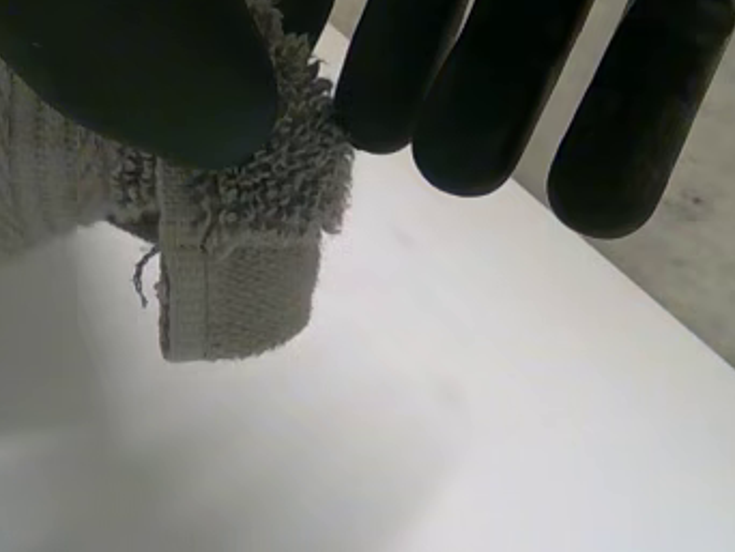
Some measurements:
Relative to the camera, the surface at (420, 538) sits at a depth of eleven inches.
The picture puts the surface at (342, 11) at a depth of twenty-eight inches.
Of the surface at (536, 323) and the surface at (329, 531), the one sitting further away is the surface at (536, 323).
